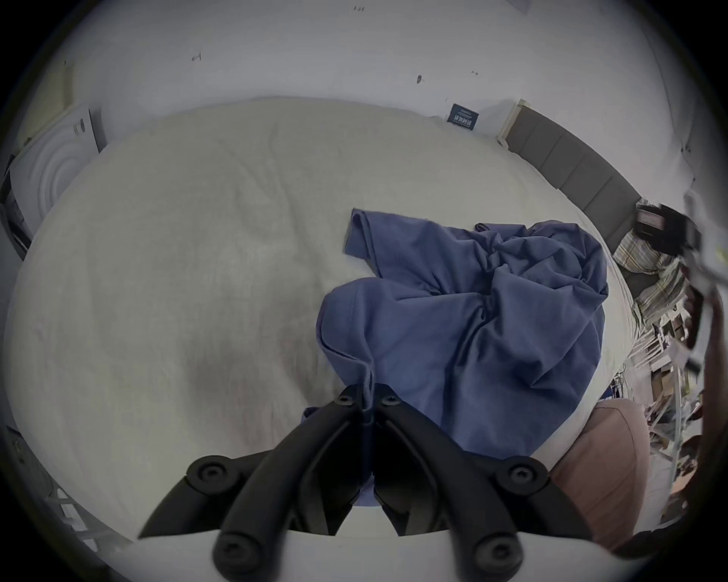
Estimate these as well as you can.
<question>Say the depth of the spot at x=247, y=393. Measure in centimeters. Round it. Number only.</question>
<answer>11</answer>
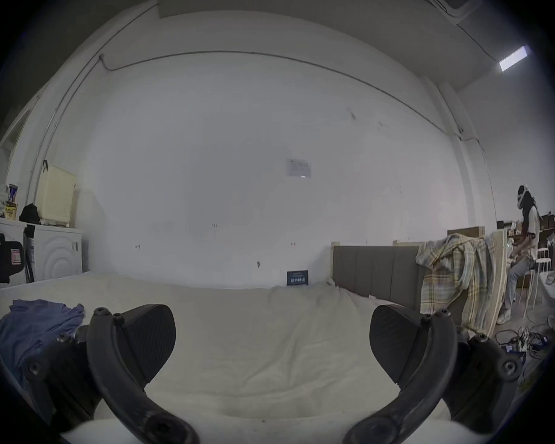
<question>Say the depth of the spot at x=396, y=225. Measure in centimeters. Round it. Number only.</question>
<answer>163</answer>
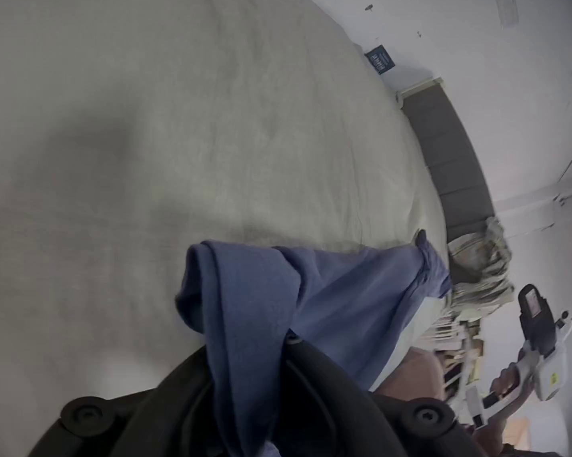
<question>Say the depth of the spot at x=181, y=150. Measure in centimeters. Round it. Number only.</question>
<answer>10</answer>
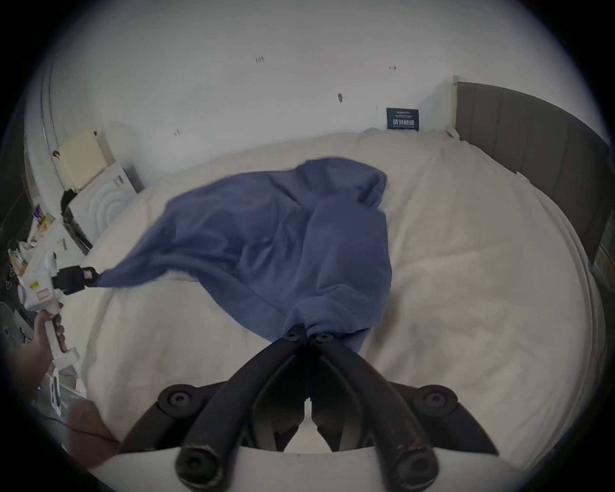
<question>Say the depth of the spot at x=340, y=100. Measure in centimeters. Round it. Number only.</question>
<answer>67</answer>
